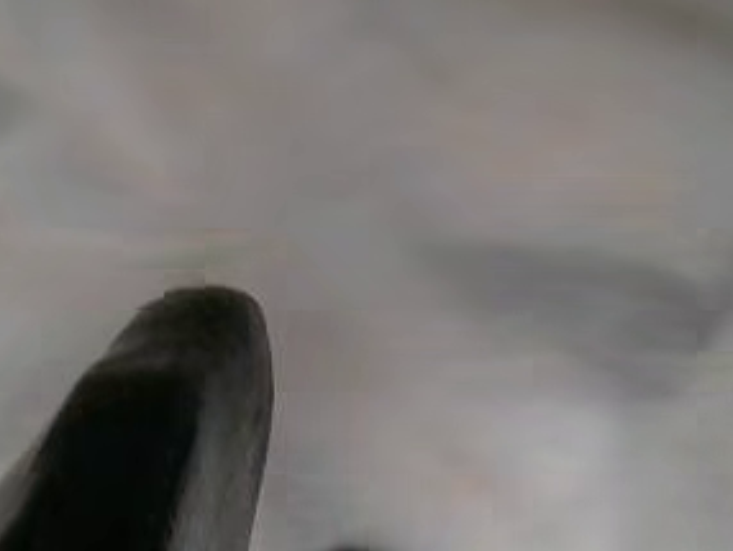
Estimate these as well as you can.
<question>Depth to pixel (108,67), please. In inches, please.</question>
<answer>Roughly 28.5 inches</answer>
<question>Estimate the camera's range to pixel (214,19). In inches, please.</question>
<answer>Roughly 28.5 inches</answer>
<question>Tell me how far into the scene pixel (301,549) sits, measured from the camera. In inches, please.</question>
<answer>Roughly 23.5 inches</answer>
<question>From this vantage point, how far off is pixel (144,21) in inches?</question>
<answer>Roughly 28.6 inches</answer>
